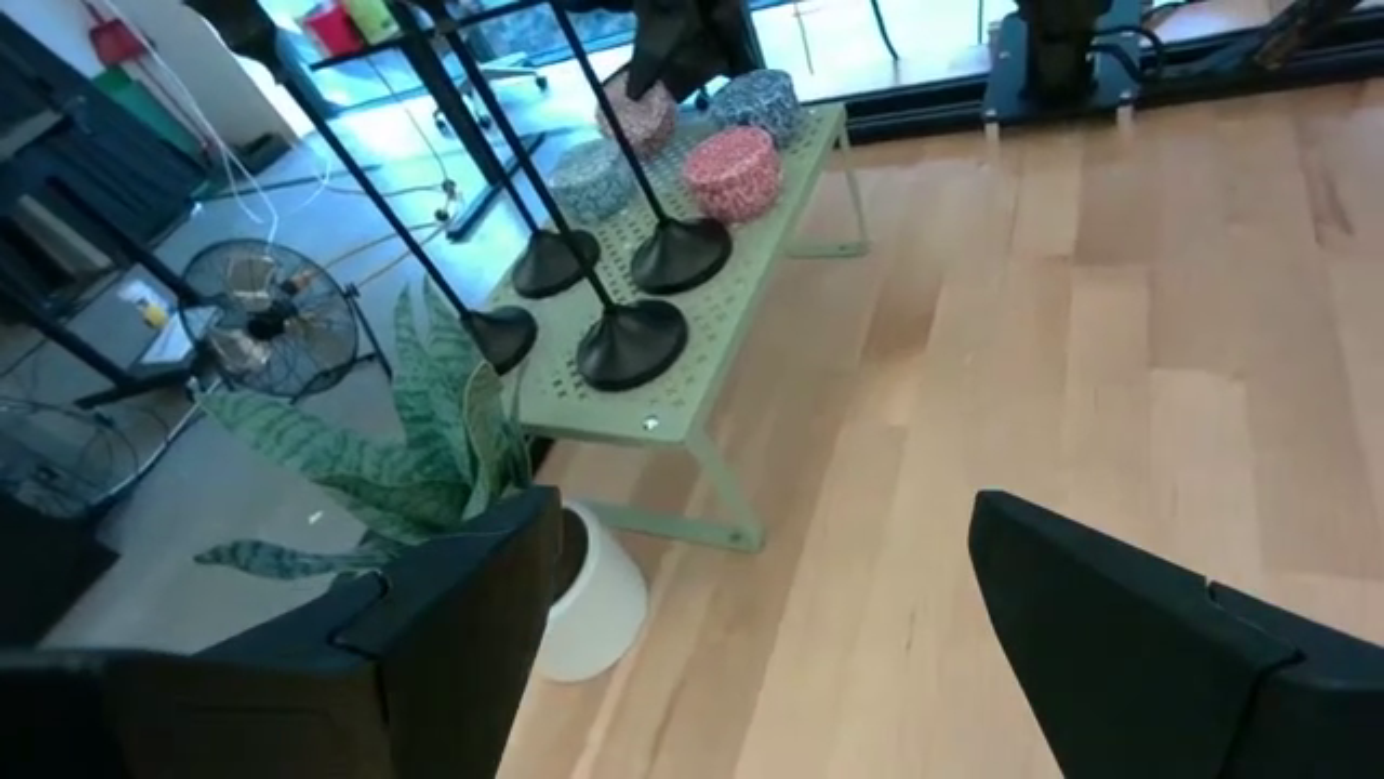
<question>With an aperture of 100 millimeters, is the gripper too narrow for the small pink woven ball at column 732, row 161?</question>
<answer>no</answer>
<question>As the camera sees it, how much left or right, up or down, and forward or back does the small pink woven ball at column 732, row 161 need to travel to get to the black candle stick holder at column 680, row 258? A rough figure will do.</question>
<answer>33 millimeters to the left, then 62 millimeters down, then 1 millimeter back</answer>
